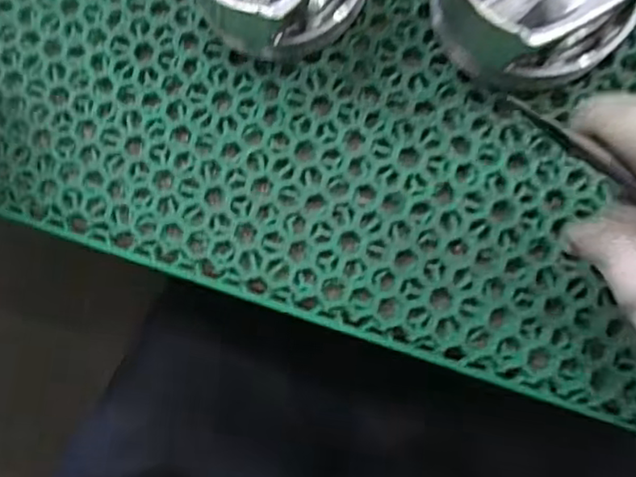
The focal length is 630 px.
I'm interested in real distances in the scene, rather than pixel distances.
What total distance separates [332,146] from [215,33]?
0.073 meters

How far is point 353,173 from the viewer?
272 mm

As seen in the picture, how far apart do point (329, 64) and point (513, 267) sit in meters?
0.114

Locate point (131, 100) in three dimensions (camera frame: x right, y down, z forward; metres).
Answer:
(-0.084, -0.062, 0.272)

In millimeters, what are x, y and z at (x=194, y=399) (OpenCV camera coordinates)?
(-88, 114, 431)

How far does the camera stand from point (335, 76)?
278 millimetres

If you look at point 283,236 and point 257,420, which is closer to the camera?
point 283,236

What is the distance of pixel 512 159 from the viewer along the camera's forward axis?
27.6cm

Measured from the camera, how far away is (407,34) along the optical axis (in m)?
0.282

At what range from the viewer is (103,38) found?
0.907ft

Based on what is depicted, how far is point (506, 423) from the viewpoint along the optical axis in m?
0.429

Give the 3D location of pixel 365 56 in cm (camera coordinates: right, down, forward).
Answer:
(1.8, -7.8, 28.0)

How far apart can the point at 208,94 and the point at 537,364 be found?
17.5 cm

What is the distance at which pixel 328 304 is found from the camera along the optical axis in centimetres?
26.1

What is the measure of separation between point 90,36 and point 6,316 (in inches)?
32.13

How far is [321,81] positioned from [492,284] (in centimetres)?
11.0

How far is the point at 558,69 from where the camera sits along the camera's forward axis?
263mm

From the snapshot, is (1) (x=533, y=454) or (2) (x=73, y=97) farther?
(1) (x=533, y=454)

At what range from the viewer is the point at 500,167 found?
27.5cm

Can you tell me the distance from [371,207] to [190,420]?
9.18 inches
